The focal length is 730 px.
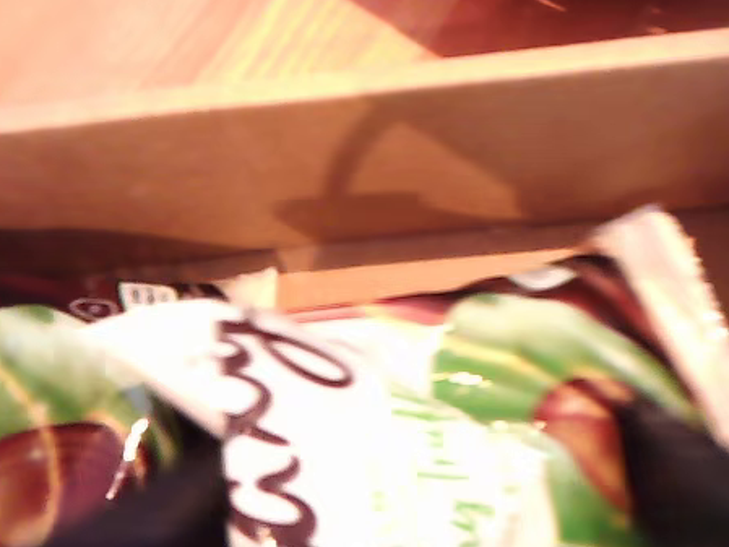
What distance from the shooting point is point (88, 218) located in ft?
0.535

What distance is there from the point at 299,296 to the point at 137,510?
0.280ft

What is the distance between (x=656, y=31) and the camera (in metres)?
0.186

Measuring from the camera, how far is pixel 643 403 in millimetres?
115

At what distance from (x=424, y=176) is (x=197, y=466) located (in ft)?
0.240

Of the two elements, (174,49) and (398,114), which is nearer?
(398,114)

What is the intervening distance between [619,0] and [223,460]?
15.7 centimetres

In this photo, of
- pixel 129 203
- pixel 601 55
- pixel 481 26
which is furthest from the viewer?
pixel 481 26

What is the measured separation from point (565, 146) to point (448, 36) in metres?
0.069

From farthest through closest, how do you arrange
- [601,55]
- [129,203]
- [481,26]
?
[481,26]
[129,203]
[601,55]

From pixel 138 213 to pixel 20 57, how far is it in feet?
0.269

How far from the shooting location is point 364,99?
123 mm

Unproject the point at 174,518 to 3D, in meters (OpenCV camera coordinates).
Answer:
(-0.023, 0.031, 0.095)

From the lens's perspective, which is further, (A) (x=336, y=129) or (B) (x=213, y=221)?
(B) (x=213, y=221)

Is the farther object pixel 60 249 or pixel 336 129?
pixel 60 249

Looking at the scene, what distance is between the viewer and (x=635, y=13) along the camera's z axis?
188 mm

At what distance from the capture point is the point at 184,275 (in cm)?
18.7

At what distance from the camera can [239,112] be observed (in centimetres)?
12.6

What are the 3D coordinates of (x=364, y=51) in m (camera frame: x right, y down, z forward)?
(0.000, -0.060, 0.196)

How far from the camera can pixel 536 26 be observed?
0.191 m

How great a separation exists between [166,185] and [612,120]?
87 millimetres

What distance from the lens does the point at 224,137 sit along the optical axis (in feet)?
0.436

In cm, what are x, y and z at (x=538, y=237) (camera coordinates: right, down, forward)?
(4.2, -0.9, 17.5)
